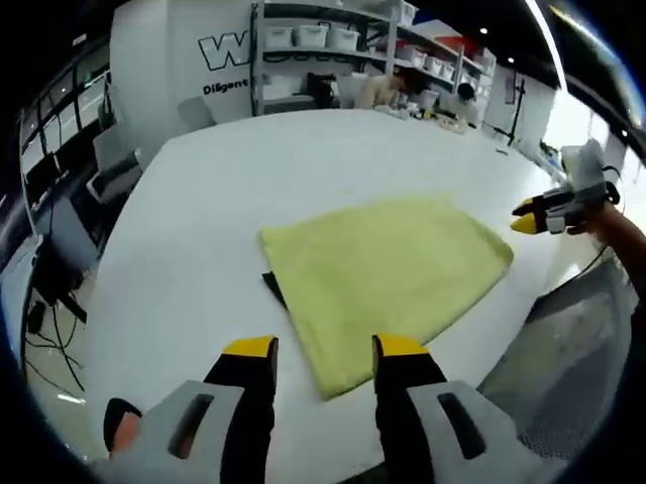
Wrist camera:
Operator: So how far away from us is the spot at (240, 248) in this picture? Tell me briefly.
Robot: The range from the camera to the spot at (240, 248) is 27.8 cm.
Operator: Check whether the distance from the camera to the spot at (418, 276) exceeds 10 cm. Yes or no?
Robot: Yes
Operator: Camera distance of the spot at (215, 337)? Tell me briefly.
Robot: In this image, the depth of the spot at (215, 337) is roughly 18.7 cm.
